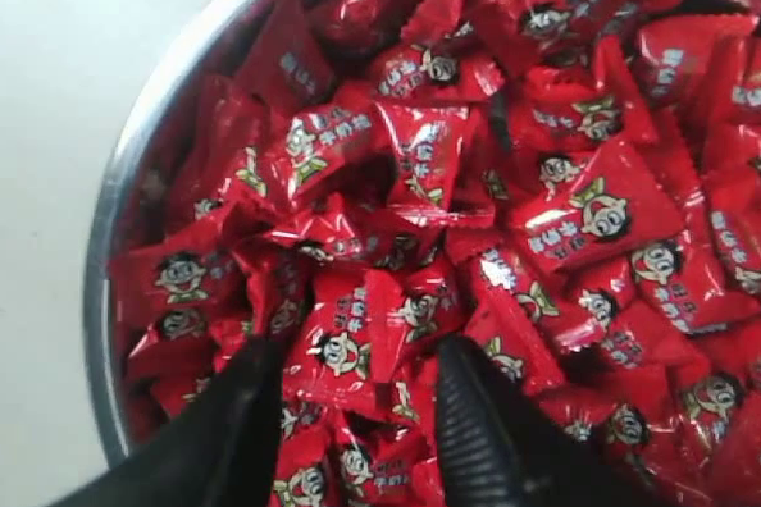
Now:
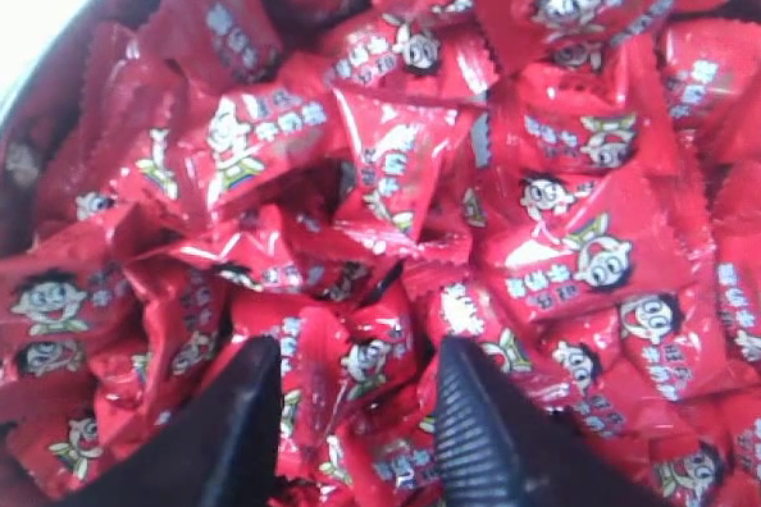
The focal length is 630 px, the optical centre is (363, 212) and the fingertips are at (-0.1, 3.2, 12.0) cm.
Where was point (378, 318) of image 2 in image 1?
[427, 279]
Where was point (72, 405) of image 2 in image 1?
[197, 366]
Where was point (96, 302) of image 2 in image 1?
[213, 276]
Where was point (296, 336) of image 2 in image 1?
[364, 300]
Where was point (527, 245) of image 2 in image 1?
[542, 209]
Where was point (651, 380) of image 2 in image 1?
[665, 317]
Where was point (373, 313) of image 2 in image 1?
[423, 275]
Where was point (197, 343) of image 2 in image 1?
[288, 309]
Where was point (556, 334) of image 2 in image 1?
[578, 283]
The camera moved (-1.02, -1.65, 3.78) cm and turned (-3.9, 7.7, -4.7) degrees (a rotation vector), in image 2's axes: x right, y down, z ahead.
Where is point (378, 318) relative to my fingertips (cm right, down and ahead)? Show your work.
Match in image 1: (427, 279)
Lens distortion: small
With the camera's turn undone = (427, 279) rotated by (3.9, -7.7, 4.7) degrees = (338, 237)
Parallax in y = 237 − 318 = -81 px
Pixels from centre = 237 − 212 = 25 px
Depth = (focal length × move down − pixels from centre × move ahead) ÷ parallax = (630 × (-1.65) − 25 × 3.78) ÷ (-81) = (-1039.5 − 94.5) ÷ (-81) = -1134 ÷ (-81) = 14.0 cm
Right of the camera = (x − centre x) × depth ÷ focal length = (378 − 363) × 14.0 ÷ 630 = 0.3 cm
Down from the camera = (y − centre y) × depth ÷ focal length = (318 − 212) × 14.0 ÷ 630 = 2.4 cm
Offset = (right, down, depth) − fingertips = (0.3, 2.4, 14.0) − (-0.1, 3.2, 12.0) = (0.4, -0.8, 2.0) cm
Is that point where the fingertips would close? no
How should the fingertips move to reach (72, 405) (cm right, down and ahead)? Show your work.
Match in image 1: (197, 366)
Lens distortion: small
With the camera's turn undone = (197, 366) rotated by (3.9, -7.7, 4.7) degrees = (95, 309)
Parallax in y = 309 − 405 = -96 px
Pixels from centre = 309 − 212 = 97 px
Depth = (focal length × move down − pixels from centre × move ahead) ÷ parallax = (630 × (-1.65) − 97 × 3.78) ÷ (-96) = (-1039.5 − 366.66) ÷ (-96) = -1406.16 ÷ (-96) = 14.6 cm
Right of the camera = (x − centre x) × depth ÷ focal length = (72 − 363) × 14.6 ÷ 630 = -6.7 cm
Down from the camera = (y − centre y) × depth ÷ focal length = (405 − 212) × 14.6 ÷ 630 = 4.5 cm
Offset = (right, down, depth) − fingertips = (-6.7, 4.5, 14.6) − (-0.1, 3.2, 12.0) = (-6.6, 1.3, 2.6) cm
Is that point where the fingertips would close? no
